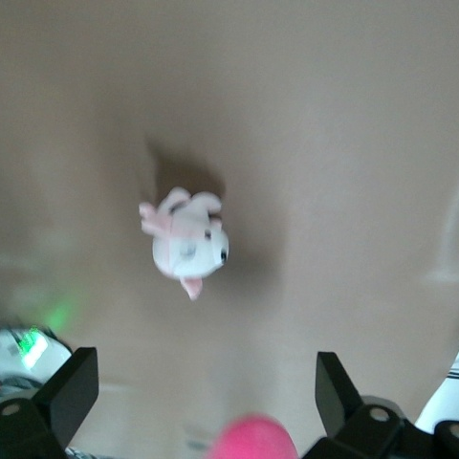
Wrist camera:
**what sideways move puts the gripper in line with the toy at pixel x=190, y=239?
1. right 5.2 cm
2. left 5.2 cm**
2

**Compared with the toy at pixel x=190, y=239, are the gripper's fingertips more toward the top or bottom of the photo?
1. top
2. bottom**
2

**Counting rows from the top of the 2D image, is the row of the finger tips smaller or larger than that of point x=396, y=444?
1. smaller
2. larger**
1

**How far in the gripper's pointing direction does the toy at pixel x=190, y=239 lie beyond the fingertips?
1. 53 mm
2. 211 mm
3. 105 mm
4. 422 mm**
4

